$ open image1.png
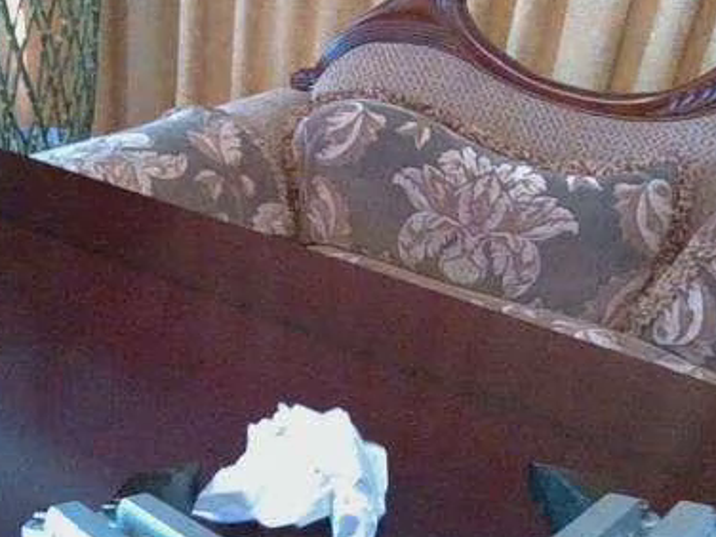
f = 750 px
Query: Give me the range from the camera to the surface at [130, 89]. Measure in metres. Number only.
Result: 2.58
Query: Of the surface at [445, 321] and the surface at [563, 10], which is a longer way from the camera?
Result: surface at [563, 10]
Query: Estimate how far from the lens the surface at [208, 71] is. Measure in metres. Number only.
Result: 2.40
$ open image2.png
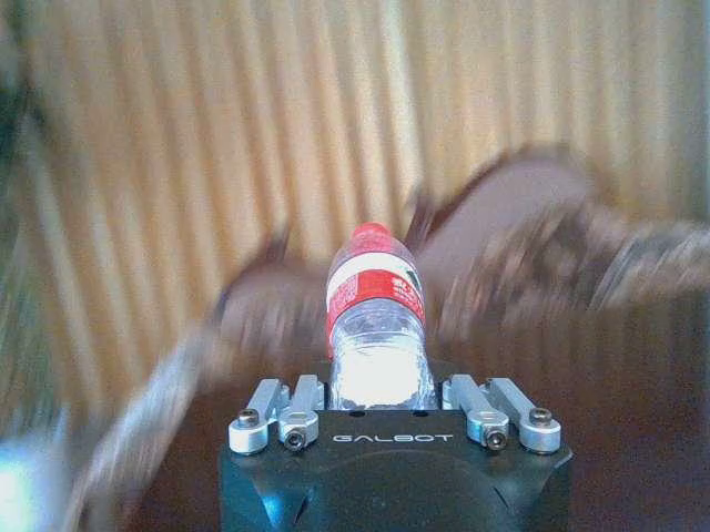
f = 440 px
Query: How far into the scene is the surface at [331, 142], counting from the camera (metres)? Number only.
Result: 1.74
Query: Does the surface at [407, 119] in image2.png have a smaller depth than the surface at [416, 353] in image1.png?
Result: No.
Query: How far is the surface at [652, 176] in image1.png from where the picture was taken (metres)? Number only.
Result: 1.26
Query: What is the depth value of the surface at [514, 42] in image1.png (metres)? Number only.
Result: 1.96
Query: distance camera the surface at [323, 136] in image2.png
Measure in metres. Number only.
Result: 1.74
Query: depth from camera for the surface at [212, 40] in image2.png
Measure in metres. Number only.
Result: 1.69
